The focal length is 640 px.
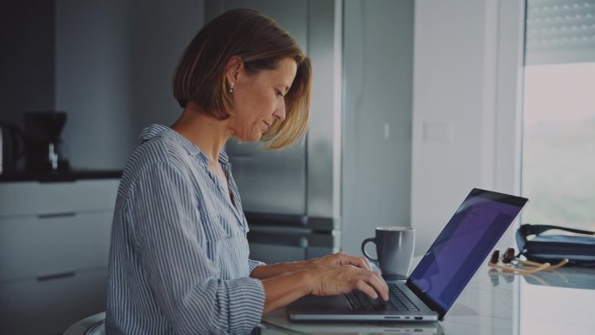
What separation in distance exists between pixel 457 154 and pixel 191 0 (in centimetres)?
178

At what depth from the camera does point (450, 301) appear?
1.07 m

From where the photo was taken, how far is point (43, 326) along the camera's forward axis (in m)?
3.17

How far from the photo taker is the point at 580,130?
2.54 metres

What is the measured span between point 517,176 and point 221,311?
1.93 meters

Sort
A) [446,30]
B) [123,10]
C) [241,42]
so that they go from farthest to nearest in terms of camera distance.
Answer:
[123,10] > [446,30] > [241,42]

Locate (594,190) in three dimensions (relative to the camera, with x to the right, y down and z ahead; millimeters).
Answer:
(1167, 92, 2520)

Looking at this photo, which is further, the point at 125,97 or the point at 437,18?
the point at 125,97

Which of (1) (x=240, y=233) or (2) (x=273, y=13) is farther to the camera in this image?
(2) (x=273, y=13)

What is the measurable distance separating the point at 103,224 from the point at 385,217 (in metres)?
1.56

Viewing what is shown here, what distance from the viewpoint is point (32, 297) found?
313cm

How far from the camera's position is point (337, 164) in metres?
2.76

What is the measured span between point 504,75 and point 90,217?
218 centimetres

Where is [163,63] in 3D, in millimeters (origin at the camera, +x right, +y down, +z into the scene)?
(-811, -624, 3869)

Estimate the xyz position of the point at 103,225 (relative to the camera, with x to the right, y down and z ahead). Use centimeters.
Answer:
(-105, 31, 347)

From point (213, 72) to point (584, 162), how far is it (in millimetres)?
1832

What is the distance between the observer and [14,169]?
3604 mm

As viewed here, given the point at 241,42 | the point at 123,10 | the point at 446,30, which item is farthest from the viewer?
the point at 123,10

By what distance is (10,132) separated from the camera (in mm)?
3613

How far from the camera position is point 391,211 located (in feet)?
9.48

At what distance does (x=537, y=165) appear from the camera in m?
2.64

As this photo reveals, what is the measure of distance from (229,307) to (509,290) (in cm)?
65

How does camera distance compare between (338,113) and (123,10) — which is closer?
(338,113)
